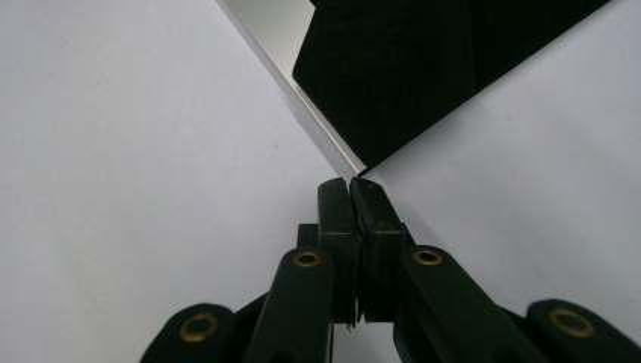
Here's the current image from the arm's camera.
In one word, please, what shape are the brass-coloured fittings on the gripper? Round
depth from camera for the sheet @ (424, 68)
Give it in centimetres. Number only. 13.0
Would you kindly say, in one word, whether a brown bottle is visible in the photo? No
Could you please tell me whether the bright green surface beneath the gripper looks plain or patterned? The surface is plain, but it is whitish rather than bright green.
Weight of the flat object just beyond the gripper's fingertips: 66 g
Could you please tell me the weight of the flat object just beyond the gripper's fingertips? The flat object weighs 66 g.
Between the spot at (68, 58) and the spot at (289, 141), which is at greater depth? spot at (68, 58)
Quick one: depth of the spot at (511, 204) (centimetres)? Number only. 12.0
